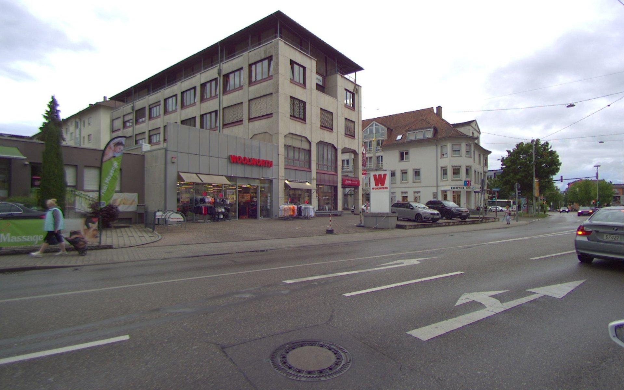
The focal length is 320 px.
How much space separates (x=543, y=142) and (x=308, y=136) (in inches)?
1480

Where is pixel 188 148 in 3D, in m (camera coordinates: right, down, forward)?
(-7.69, -2.84, 19.47)

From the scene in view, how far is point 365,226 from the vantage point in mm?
19016

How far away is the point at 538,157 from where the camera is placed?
146 feet

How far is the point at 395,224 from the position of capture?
20661 millimetres

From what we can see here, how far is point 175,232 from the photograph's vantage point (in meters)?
15.1

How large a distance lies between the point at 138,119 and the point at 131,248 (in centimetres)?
3542

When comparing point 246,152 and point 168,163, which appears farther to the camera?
point 246,152

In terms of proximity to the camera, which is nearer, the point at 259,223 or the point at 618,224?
the point at 618,224

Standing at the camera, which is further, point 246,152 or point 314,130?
point 314,130

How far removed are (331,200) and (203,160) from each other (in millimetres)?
15225

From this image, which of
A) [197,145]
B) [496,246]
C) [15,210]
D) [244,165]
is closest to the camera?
[496,246]

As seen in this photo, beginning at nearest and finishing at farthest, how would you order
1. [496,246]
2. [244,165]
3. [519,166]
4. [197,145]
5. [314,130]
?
1. [496,246]
2. [197,145]
3. [244,165]
4. [314,130]
5. [519,166]

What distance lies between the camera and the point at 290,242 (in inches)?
506

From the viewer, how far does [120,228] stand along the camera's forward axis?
15604mm

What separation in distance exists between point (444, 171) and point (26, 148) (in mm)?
47586

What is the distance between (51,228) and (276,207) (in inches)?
657

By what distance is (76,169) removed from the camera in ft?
56.5

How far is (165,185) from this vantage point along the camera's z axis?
1837 centimetres

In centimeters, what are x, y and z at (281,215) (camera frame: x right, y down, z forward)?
(-265, 140, 2594)

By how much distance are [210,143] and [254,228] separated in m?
7.22

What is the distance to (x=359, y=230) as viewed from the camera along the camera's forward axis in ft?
57.4

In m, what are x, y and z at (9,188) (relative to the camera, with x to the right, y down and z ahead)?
(-14.39, -0.39, 15.11)
